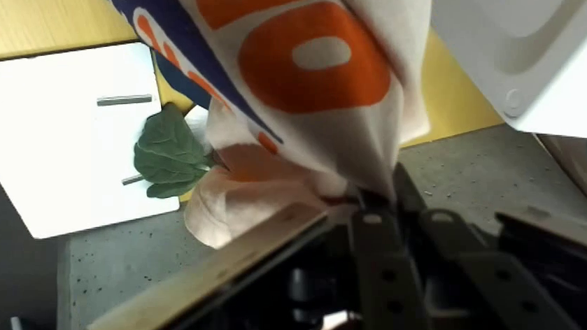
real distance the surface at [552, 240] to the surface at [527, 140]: 31.3 inches.
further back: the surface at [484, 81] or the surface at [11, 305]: The surface at [11, 305].
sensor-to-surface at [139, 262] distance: 27.2 inches.
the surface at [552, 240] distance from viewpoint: 4.6 inches.
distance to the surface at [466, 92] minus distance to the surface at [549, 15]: 16.3 inches.
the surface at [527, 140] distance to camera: 33.1 inches.
